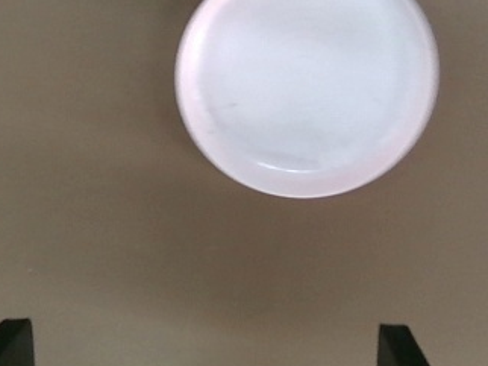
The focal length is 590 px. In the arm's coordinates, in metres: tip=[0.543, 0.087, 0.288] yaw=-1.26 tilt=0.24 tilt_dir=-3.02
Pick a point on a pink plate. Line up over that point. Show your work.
Pink plate: pixel (308, 75)
Where the gripper would land: (248, 67)
Error right in the image ≈ 0.043 m
Error up in the image ≈ -0.006 m
Image right, in the arm's axes = (cos(yaw), sin(yaw)) = (cos(-1.26), sin(-1.26)) = (0.306, -0.952)
Image up, in the arm's axes = (-sin(yaw), cos(yaw)) = (0.952, 0.306)
Move = error right * image right + error up * image up = 0.043 * (0.306, -0.952) + (-0.006) * (0.952, 0.306) = (0.007, -0.043) m
New position = tip + move = (0.543, 0.087) + (0.007, -0.043) = (0.550, 0.044) m
Length of the move = sqrt(0.007^2 + (-0.043)^2) = 0.044 m
Lined up before moving (within 0.02 m)? 0.044 >= 0.02, so no
